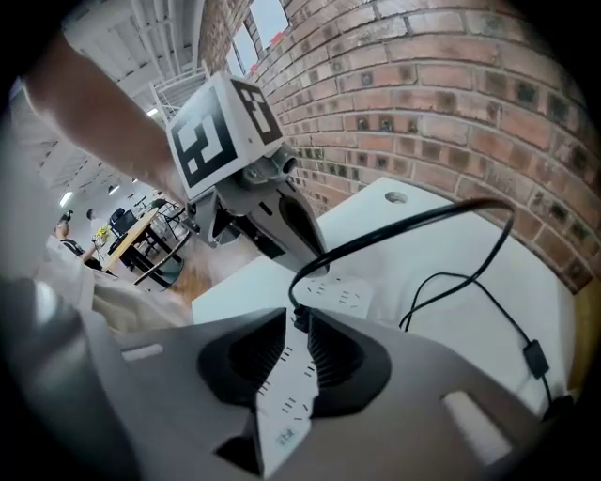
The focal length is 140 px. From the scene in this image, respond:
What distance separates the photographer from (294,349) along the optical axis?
0.151 meters

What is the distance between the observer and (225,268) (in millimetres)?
1393

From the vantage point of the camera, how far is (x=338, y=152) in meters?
0.481

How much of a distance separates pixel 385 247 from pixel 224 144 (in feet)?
0.847

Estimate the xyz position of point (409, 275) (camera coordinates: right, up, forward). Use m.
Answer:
(0.165, -0.056, 0.177)

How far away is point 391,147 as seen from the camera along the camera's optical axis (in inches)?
12.33

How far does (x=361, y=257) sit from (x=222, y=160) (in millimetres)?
226

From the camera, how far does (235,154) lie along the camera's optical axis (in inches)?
3.31

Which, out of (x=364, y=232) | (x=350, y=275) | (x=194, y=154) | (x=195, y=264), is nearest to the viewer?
(x=194, y=154)

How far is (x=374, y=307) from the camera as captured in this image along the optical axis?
16.4 cm

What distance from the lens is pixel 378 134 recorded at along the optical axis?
12.51 inches

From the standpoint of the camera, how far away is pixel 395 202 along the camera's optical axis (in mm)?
295

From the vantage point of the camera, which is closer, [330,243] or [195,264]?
[330,243]

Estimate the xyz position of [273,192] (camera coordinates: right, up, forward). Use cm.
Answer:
(-2.6, 4.6, 13.7)

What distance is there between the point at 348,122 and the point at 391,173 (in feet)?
0.688

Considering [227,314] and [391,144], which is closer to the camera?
[227,314]

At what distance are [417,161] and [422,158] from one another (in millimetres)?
15

